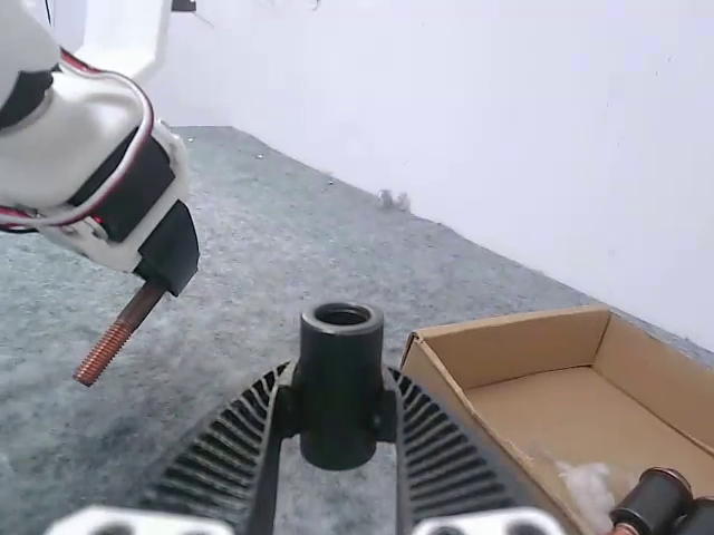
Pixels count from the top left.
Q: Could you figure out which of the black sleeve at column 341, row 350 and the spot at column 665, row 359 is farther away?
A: the spot at column 665, row 359
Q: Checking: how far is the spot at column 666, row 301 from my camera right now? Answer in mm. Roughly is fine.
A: ~438 millimetres
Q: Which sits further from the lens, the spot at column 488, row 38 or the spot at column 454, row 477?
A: the spot at column 488, row 38
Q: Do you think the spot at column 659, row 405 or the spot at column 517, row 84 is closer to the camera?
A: the spot at column 659, row 405
